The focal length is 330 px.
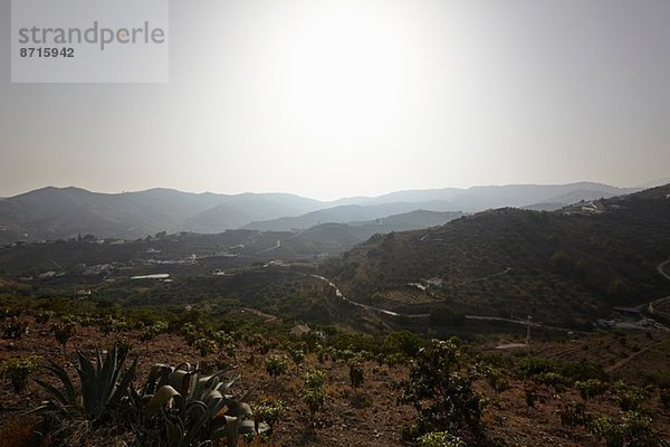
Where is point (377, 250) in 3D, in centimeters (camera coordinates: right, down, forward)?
(963, 613, 7288)

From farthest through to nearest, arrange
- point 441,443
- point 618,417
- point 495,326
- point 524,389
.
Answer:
1. point 495,326
2. point 524,389
3. point 618,417
4. point 441,443

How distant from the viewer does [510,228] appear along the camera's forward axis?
71.5m

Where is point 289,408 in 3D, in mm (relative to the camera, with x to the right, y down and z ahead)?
(-1061, 4337, 7633)

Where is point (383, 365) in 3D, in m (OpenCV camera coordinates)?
(1.98, 5.80, 13.24)

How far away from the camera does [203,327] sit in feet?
53.5

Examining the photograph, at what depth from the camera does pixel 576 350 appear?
1172 inches

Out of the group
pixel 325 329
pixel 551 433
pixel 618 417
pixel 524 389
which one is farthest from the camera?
pixel 325 329

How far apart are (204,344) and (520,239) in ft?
229

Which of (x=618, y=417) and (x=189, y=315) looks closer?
(x=618, y=417)

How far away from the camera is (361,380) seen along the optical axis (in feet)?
32.3

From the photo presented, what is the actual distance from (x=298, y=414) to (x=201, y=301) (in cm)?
6607

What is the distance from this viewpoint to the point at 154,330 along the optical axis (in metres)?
13.6

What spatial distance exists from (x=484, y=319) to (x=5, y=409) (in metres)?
47.3

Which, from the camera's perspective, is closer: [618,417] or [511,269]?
[618,417]

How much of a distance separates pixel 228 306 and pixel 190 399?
56975 millimetres

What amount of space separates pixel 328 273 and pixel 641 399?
66418 mm

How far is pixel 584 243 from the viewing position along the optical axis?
66.8 meters

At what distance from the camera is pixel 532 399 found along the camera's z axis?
9609 millimetres

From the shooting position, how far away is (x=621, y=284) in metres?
51.5

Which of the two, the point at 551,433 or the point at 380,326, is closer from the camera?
the point at 551,433

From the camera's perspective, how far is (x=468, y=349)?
1036 inches

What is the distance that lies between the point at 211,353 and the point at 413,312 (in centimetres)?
3918
